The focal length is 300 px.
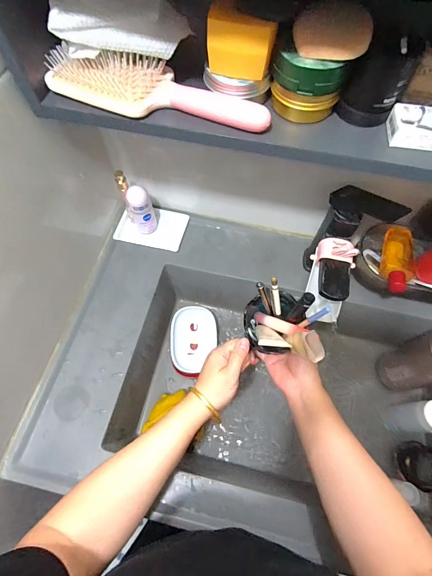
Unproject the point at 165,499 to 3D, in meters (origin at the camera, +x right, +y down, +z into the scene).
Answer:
(-0.067, 0.281, 0.393)

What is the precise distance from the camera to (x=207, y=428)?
535 mm

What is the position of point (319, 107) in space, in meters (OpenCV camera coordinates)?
(0.102, -0.178, 0.293)

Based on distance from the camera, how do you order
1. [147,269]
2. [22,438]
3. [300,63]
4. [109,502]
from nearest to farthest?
[300,63], [109,502], [22,438], [147,269]

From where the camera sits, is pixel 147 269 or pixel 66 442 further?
pixel 147 269

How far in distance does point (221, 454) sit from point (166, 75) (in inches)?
22.31

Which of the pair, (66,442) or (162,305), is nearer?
(66,442)

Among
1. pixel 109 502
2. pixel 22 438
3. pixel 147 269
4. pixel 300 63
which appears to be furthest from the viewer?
pixel 147 269

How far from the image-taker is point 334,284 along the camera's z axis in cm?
41.2

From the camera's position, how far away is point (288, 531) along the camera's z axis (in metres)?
0.38

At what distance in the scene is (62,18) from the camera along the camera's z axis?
26.4 cm

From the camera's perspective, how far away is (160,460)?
32.8cm

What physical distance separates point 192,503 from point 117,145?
1.843ft

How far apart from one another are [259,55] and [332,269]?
0.27m

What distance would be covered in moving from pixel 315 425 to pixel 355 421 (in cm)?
25.8

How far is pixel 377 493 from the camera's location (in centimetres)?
30.5

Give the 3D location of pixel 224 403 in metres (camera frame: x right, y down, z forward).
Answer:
(0.011, 0.143, 0.365)

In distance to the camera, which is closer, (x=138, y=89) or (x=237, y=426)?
(x=138, y=89)

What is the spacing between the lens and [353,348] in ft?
1.92

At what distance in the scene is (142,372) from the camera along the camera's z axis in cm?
53.0

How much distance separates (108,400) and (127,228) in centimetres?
31.4

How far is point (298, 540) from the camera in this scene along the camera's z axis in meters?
0.38

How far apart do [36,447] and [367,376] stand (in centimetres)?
57.7
